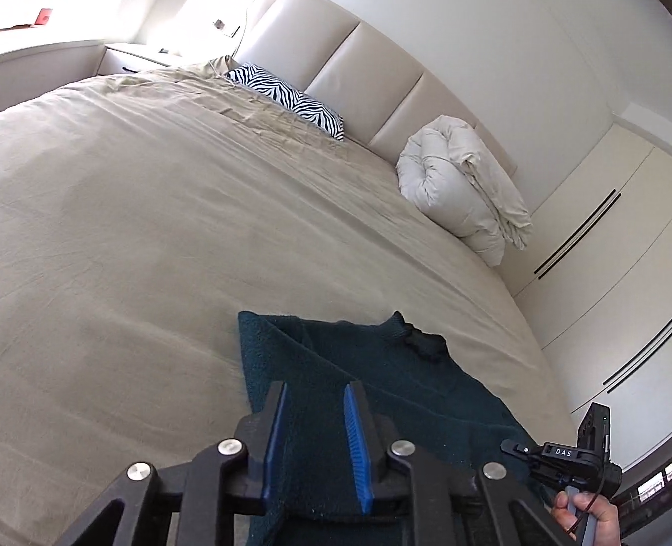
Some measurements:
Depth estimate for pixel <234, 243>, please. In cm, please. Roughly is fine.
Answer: 31 centimetres
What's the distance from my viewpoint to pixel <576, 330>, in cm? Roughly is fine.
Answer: 150 centimetres
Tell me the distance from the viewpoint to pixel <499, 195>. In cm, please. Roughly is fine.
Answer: 118 centimetres
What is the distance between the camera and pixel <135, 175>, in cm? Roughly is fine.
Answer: 28 centimetres
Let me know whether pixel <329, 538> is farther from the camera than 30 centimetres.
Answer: no
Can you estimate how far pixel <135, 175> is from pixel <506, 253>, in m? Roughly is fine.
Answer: 2.50 metres
